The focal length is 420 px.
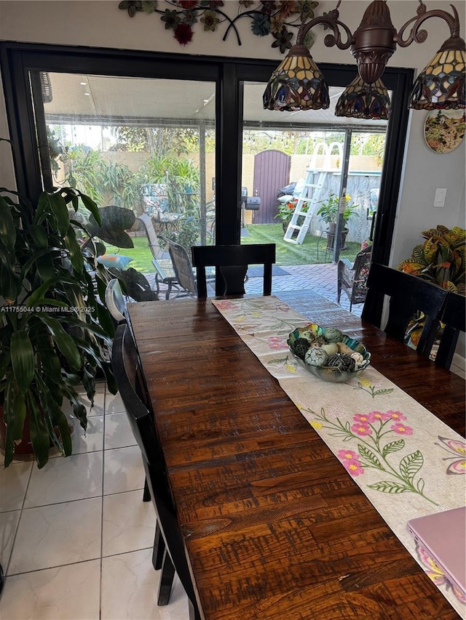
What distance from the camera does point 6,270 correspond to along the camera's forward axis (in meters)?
1.61

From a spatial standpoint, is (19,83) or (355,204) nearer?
(19,83)

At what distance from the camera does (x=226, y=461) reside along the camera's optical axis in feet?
3.17

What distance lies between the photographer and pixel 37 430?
173 centimetres

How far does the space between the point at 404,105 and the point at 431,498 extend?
2.73 metres

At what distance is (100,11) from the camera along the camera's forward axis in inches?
85.5

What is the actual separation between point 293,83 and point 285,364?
0.85 metres

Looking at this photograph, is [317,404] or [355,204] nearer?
[317,404]

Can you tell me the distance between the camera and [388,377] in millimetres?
1370

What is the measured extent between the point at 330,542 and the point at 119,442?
174 cm

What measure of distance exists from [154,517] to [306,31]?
6.06 feet

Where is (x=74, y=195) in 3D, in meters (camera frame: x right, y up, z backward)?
(-0.74, 0.54, -1.98)

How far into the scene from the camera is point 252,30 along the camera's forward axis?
2371 millimetres

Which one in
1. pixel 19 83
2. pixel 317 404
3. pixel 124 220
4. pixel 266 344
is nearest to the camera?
pixel 317 404

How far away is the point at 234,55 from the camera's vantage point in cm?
240

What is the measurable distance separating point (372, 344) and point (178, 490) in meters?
1.02

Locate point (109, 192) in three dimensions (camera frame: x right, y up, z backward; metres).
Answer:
(-0.76, 0.72, -2.60)

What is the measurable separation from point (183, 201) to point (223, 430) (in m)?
1.95

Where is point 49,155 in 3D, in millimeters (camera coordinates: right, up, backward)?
(-1056, 891, -2436)

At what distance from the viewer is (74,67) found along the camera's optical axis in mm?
2301

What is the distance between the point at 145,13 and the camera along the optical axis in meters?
2.22

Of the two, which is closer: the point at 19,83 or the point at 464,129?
the point at 19,83

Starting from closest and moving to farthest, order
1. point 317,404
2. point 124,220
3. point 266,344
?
point 317,404 < point 266,344 < point 124,220
